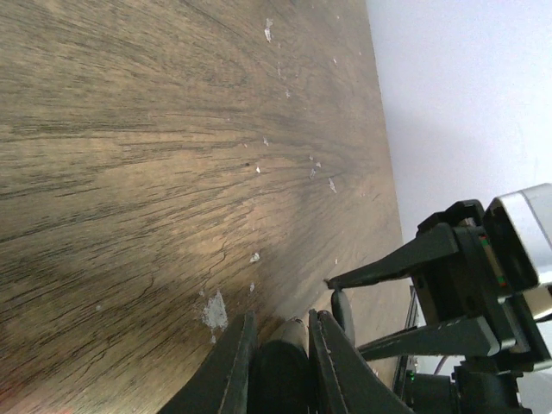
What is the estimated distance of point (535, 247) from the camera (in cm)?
14.9

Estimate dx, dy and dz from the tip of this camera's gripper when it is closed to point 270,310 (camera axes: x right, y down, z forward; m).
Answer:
(-0.006, 0.023, 0.100)

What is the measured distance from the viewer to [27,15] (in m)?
0.095

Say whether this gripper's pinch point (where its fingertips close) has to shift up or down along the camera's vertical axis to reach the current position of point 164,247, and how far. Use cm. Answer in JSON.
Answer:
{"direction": "up", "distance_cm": 2.0}

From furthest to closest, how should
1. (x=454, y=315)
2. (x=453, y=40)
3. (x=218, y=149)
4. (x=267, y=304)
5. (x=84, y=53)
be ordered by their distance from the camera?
1. (x=453, y=40)
2. (x=454, y=315)
3. (x=267, y=304)
4. (x=218, y=149)
5. (x=84, y=53)

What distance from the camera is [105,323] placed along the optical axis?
0.105m

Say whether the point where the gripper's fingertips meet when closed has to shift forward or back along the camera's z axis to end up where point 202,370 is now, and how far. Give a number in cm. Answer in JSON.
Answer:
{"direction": "back", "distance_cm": 3.2}

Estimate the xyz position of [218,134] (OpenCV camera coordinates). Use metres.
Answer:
(-0.031, -0.038, 0.171)

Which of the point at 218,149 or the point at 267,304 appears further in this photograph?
the point at 267,304

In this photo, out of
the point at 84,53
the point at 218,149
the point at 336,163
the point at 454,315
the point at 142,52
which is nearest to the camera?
the point at 84,53

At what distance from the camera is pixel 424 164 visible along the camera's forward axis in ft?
2.331

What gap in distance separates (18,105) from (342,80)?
38.0cm

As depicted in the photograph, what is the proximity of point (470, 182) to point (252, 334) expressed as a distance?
72.8 centimetres

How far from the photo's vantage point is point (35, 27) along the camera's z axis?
3.82 inches

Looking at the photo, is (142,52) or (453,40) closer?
(142,52)

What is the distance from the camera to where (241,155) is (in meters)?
0.187

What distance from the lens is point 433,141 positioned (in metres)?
0.696

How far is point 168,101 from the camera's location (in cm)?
14.2

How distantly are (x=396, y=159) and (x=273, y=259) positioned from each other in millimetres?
599

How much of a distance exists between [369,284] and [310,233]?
66 mm

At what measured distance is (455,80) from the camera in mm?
661

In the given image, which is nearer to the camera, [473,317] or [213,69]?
[213,69]

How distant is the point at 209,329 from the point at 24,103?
10.6 centimetres

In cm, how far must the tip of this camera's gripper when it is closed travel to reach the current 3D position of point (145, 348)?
5.4

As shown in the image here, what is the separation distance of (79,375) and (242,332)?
0.056 m

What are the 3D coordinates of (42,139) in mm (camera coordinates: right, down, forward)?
(-67, -20, 95)

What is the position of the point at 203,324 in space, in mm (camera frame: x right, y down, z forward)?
(-32, 49, 145)
